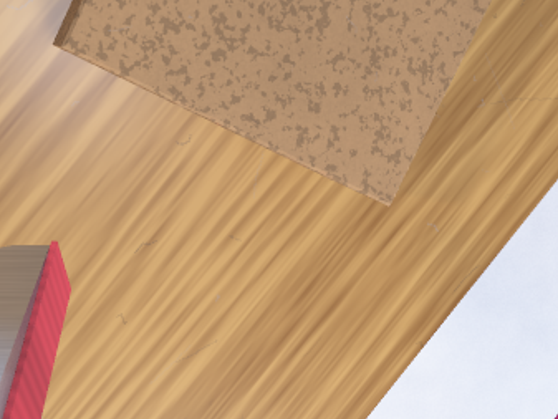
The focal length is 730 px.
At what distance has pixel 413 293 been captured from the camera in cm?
25.4

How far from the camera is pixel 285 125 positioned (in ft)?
0.592

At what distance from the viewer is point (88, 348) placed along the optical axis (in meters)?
0.219

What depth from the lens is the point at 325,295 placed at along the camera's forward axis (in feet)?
0.796

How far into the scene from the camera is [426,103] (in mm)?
193

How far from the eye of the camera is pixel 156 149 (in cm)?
21.2

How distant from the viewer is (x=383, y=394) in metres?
0.260

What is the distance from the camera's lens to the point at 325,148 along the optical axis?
7.31 inches

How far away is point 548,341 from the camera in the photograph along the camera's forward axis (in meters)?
0.281
